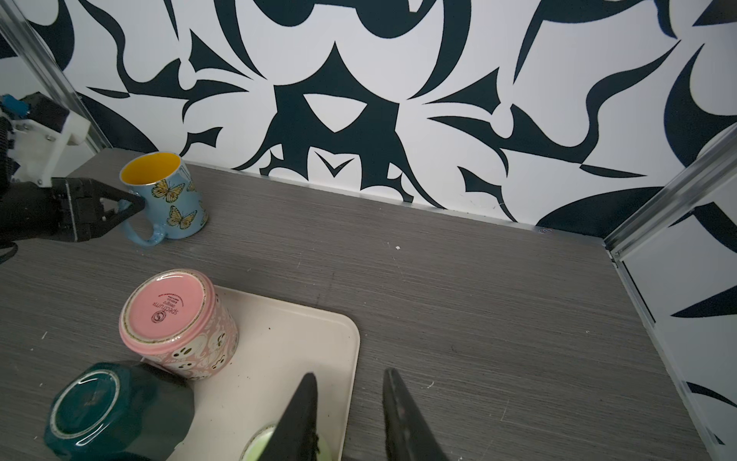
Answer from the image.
Q1. If the photo is revealed on screen with an upward wipe, which of the butterfly mug at (170, 210) or the pink mug at (175, 325) shows up first? Format: JSON
A1. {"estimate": "the pink mug"}

Q2. Which way should the butterfly mug at (170, 210) slide to reach the farther side edge of the photo, right or left? Format: JSON
A2. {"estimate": "right"}

Q3. If the camera's view of one object were obstructed by the other after lining them up, which would be getting obstructed, the butterfly mug at (170, 210) or the pink mug at (175, 325)? Format: JSON
A3. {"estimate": "the butterfly mug"}

Q4. From the camera's perspective, if the gripper moves sideways to knock the butterfly mug at (170, 210) aside, is the gripper side farthest from the butterfly mug at (170, 210) its right or left? Format: JSON
A4. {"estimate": "right"}

